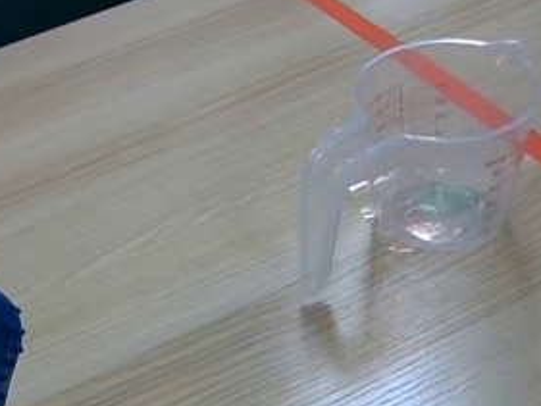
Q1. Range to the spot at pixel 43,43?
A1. 0.669 metres

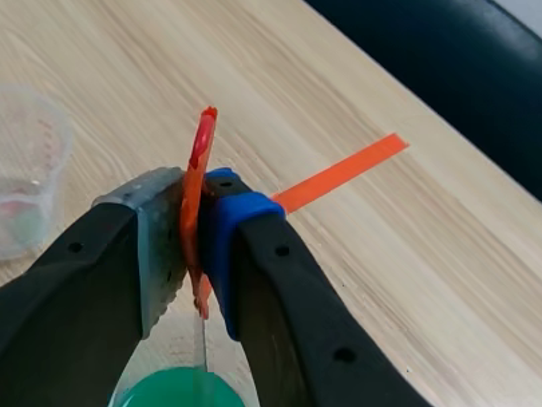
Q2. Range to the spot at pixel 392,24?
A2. 0.585 metres

